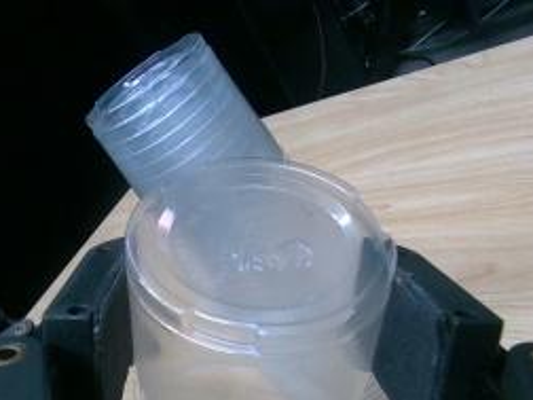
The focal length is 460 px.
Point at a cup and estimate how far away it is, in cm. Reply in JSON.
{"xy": [261, 259], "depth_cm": 8.7}
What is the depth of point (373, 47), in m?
1.689
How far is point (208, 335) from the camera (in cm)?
7.6
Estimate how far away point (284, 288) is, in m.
0.081
